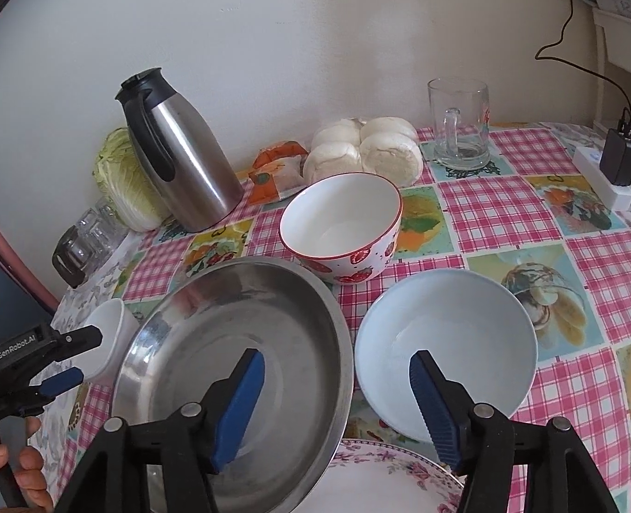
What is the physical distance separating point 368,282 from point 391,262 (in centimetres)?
3.2

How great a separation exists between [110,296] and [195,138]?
0.319 m

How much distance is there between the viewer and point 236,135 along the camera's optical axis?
52.9 cm

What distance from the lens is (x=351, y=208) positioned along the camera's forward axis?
30.1 cm

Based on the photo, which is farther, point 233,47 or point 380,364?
point 233,47

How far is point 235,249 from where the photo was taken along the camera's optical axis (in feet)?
1.206

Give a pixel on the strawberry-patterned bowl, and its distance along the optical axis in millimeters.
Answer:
(343, 225), 311 millimeters

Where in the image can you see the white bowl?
(107, 336)

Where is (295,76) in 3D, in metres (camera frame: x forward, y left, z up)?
(0.439, 0.041, 0.324)

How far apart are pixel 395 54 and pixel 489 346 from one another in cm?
47.4

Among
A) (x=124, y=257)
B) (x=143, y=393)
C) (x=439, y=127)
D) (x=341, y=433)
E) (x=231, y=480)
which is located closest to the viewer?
(x=341, y=433)

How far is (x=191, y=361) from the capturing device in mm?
236

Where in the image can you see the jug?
(181, 156)

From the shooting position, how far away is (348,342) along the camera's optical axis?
0.528 ft

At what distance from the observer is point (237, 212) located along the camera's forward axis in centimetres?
43.9

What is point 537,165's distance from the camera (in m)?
0.298

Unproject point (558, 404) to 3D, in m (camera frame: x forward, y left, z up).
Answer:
(0.129, -0.177, -0.104)

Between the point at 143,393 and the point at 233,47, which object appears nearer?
the point at 143,393

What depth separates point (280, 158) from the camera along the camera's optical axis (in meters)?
0.425

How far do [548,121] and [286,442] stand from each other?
694 mm
